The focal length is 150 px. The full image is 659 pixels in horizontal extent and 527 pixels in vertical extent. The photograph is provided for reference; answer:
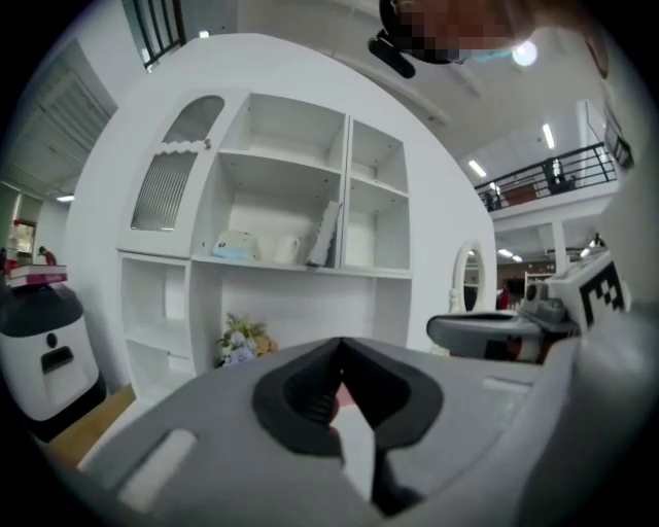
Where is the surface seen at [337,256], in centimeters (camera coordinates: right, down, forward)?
(0.8, -1.7, 44.9)

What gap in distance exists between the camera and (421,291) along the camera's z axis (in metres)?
0.898

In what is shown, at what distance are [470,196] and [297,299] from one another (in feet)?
6.415

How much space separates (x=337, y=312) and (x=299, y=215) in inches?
18.68

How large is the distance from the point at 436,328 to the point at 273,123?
893mm

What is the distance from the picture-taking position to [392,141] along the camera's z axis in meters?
0.594

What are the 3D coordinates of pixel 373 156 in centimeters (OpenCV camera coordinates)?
(20.4, -55.8, 71.5)

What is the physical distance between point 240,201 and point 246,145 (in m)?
0.254

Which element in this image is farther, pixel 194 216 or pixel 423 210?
pixel 423 210

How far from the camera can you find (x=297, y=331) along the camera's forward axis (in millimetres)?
636

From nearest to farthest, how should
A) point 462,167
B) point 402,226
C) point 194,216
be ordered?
1. point 194,216
2. point 402,226
3. point 462,167

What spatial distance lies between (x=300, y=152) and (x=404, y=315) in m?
0.879

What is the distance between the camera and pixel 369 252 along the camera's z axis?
76.4cm

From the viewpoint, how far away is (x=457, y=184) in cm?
119.3

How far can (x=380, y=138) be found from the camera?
1.932ft

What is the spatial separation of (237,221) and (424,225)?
107.0 centimetres

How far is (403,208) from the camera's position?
59.2 cm

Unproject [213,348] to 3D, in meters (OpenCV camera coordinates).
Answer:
(-0.430, 0.307, 0.430)

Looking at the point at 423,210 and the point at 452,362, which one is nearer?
the point at 452,362

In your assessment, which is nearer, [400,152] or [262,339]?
[262,339]

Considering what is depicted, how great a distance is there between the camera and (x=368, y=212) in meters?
0.746

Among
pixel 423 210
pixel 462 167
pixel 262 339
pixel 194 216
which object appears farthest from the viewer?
pixel 462 167

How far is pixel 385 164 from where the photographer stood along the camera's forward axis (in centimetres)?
73.0
